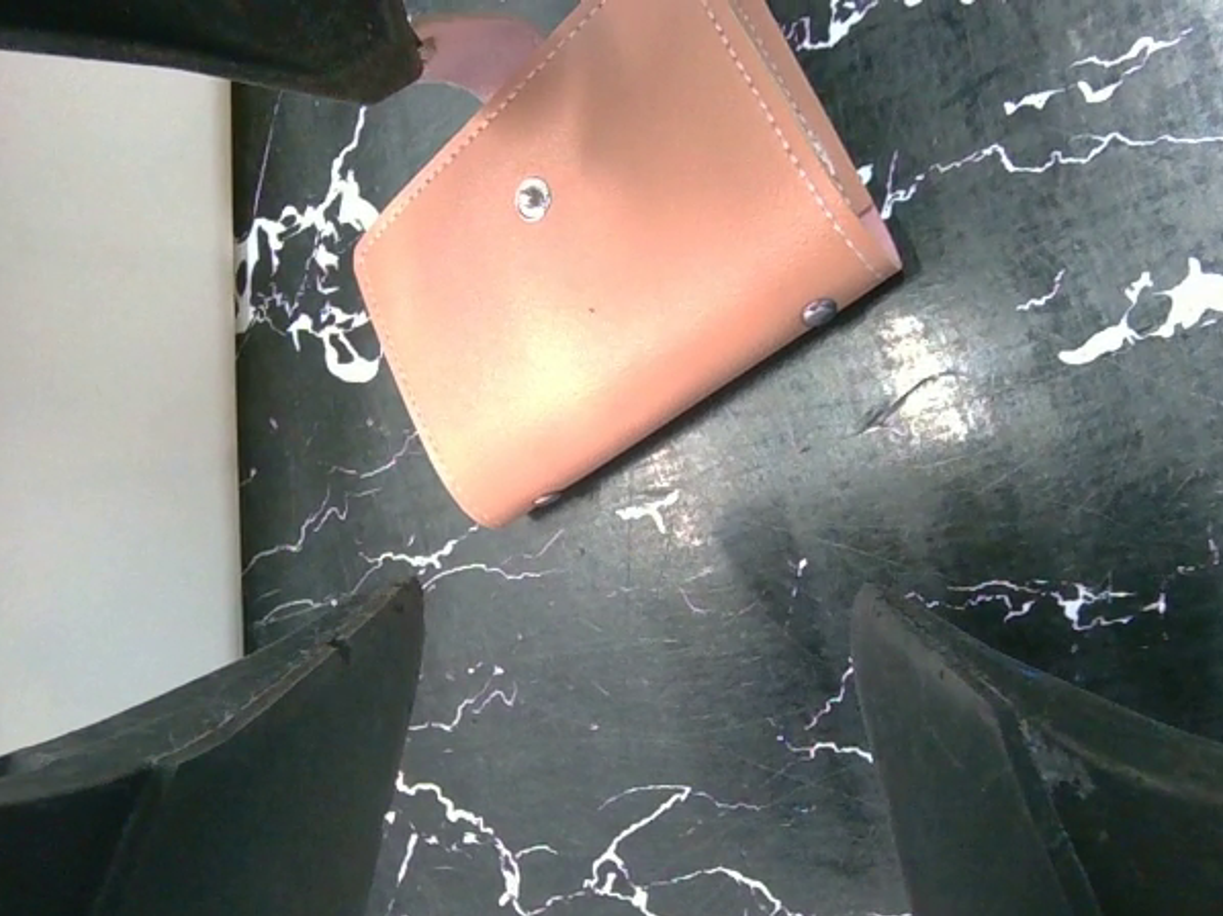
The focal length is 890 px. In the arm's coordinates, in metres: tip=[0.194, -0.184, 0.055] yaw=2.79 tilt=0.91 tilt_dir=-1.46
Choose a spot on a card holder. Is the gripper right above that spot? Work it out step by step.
Card holder: at (635, 230)
Going straight down, the gripper lands at: (732, 567)
Offset right in the image ≈ -0.012 m
Offset up in the image ≈ 0.067 m
Image right, in the arm's axes = (cos(yaw), sin(yaw)) = (cos(2.79), sin(2.79)) = (-0.939, 0.344)
Image up, in the arm's axes = (-sin(yaw), cos(yaw)) = (-0.344, -0.939)
Move = offset right * image right + offset up * image up = -0.012 * (-0.939, 0.344) + 0.067 * (-0.344, -0.939) = (-0.012, -0.067) m
Goal = tip + move = (0.194, -0.184) + (-0.012, -0.067) = (0.182, -0.251) m
Length of the move = sqrt((-0.012)^2 + (-0.067)^2) = 0.068 m
Lined up (within 0.02 m)? 0.068 >= 0.02, so no
